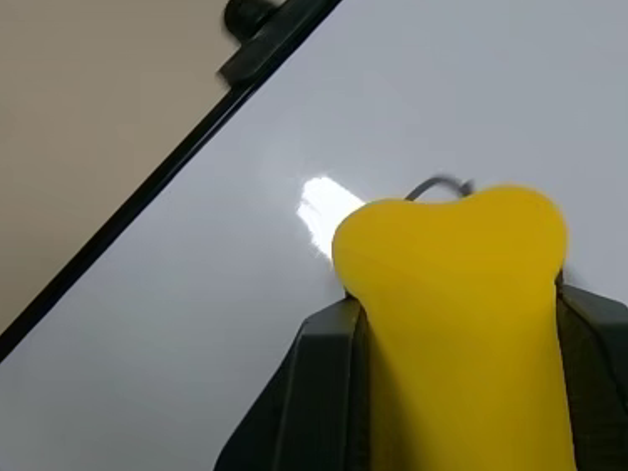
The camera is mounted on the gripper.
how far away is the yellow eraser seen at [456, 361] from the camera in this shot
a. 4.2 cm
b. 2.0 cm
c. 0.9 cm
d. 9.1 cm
d.
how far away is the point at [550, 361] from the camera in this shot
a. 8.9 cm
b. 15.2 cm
a.
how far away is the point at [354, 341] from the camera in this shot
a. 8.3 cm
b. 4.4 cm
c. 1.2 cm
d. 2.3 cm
a.
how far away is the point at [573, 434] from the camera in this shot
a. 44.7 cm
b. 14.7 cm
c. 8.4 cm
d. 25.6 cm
c.
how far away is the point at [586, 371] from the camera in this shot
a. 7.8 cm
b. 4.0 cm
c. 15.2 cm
a.
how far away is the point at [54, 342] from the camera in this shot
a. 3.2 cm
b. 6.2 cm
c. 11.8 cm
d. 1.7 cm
c.
